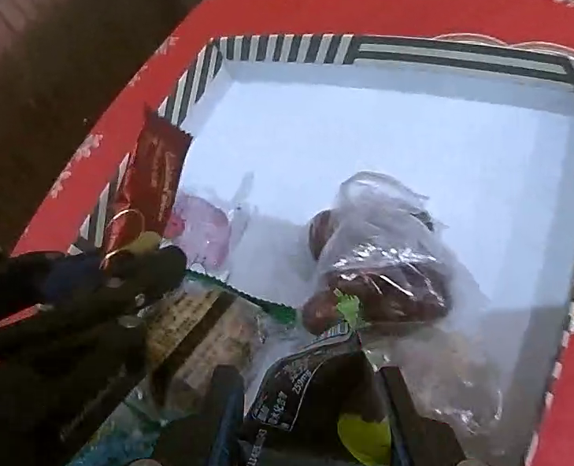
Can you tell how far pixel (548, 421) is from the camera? approximately 14.8 cm
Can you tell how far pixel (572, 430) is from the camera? approximately 14.3 cm
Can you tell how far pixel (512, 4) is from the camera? approximately 26.2 cm
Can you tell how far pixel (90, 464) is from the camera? approximately 17.1 cm
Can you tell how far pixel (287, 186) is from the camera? approximately 24.4 cm
